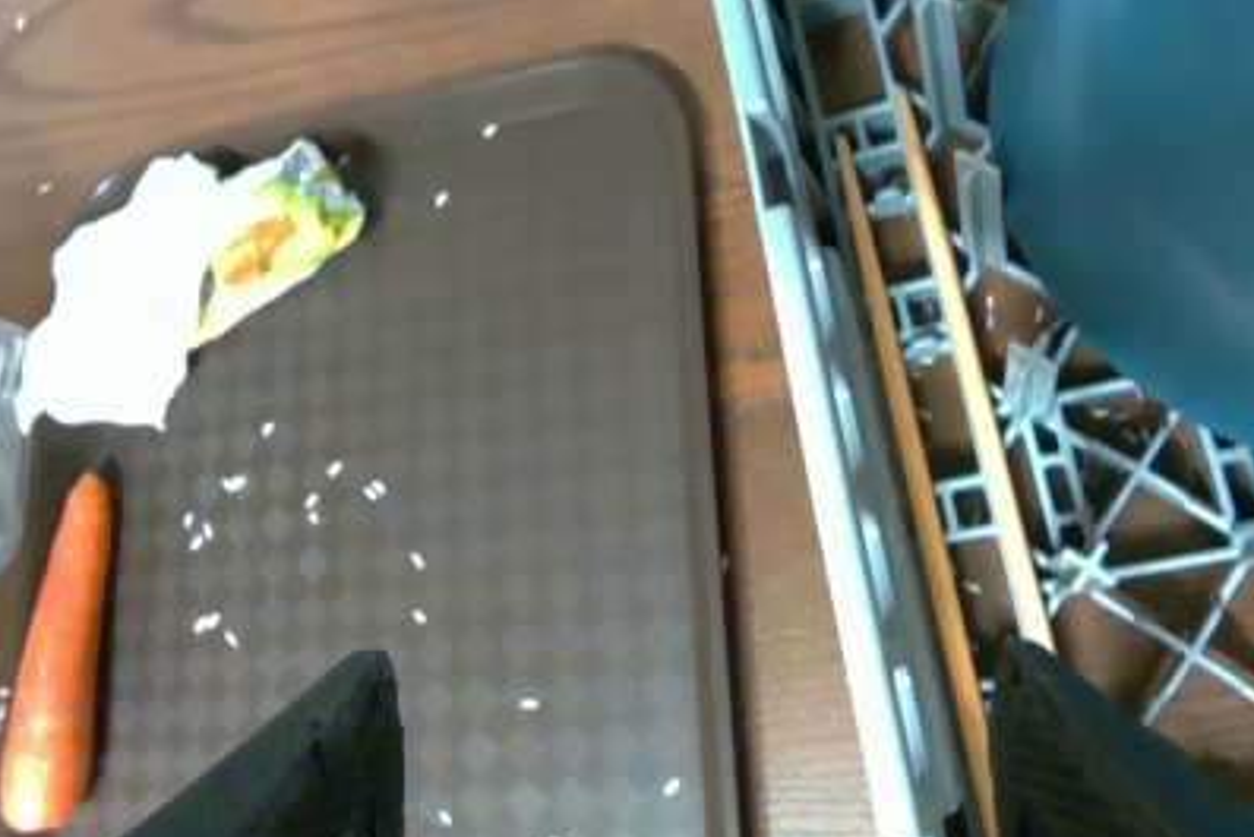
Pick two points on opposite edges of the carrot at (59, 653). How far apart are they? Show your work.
Actual size ≈ 13.4 cm
Edges: (38, 827), (82, 476)
Size in the image = √((82 − 38)² + (827 − 476)²) = 354 px
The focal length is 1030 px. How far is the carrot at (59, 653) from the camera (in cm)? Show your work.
Depth = focal length × actual size / size in the image = 1030 × 13.4 / 354 = 39.0 cm
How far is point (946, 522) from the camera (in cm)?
32.1
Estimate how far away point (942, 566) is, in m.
0.311
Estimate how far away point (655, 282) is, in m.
0.383
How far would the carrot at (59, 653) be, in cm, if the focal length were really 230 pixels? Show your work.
Depth = focal length × actual size / size in the image = 230 × 13.4 / 354 = 8.7 cm
